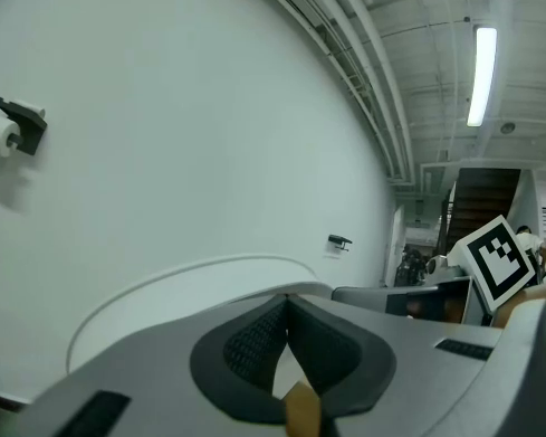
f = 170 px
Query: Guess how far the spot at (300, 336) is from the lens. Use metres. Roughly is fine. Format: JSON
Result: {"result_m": 0.1}
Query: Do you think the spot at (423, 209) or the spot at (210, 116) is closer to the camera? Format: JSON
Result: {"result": "spot at (210, 116)"}
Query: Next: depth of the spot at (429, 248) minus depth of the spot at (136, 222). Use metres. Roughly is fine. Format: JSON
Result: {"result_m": 2.6}
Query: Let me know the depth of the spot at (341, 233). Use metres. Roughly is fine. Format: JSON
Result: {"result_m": 1.4}
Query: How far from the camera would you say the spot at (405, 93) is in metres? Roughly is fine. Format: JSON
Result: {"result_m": 1.3}
